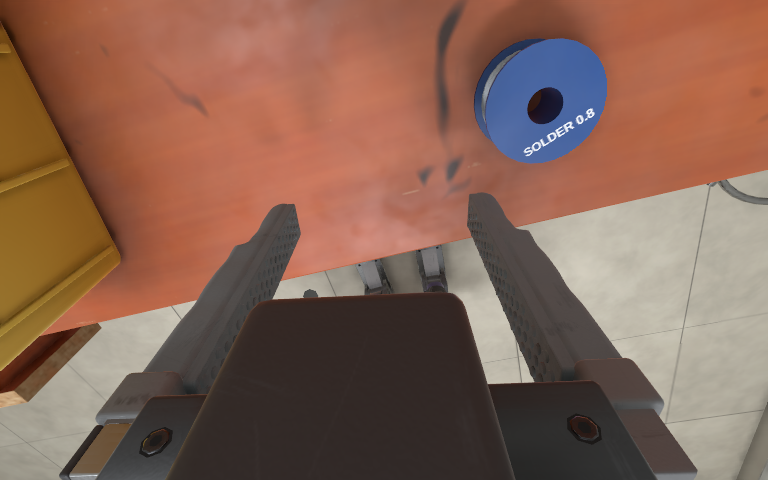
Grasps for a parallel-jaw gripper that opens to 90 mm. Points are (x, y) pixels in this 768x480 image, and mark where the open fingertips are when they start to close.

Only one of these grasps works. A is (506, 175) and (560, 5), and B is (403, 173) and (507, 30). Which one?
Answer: A

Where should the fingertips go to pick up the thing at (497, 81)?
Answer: [[492, 166], [575, 17]]

